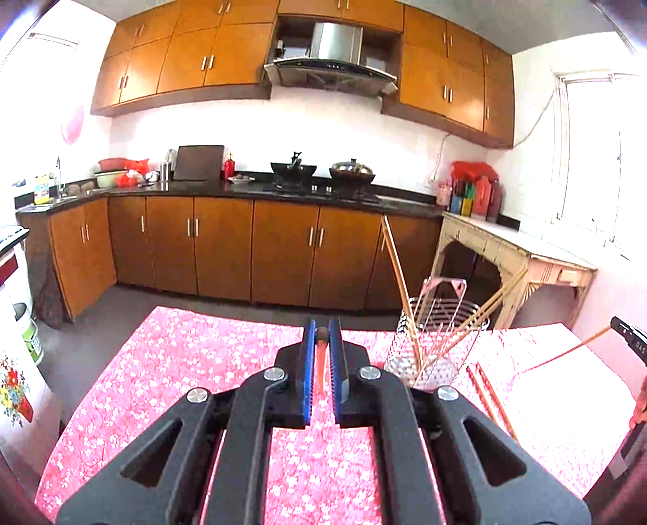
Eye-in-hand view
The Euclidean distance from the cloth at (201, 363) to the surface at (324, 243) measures 1.17m.
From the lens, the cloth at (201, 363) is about 0.33m away.
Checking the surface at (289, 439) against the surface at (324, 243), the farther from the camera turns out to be the surface at (324, 243).
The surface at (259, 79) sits 1.24m from the camera.
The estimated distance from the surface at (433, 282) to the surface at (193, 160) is 1.94m.
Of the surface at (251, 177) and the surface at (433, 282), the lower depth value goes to the surface at (433, 282).
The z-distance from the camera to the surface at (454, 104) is 1.34m.
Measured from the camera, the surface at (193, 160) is 1.64m away.
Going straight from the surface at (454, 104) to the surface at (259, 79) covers 1.35m.
